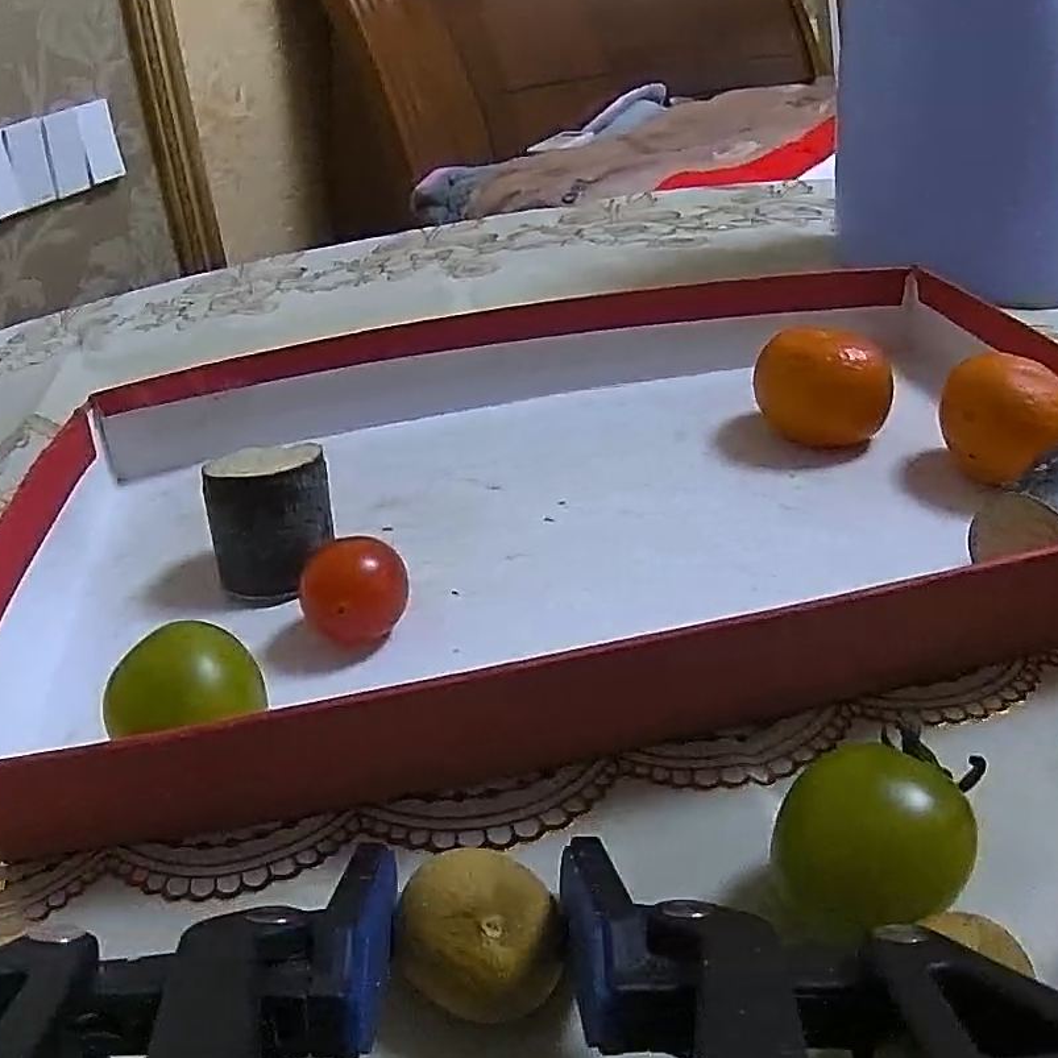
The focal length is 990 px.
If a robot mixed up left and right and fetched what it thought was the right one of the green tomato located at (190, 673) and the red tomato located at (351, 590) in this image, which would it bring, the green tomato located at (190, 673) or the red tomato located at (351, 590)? The green tomato.
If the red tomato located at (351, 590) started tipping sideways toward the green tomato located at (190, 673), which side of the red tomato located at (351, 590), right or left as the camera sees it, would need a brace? Left.
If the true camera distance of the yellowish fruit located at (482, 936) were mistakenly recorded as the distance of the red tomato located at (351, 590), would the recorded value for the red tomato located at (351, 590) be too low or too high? Too low.
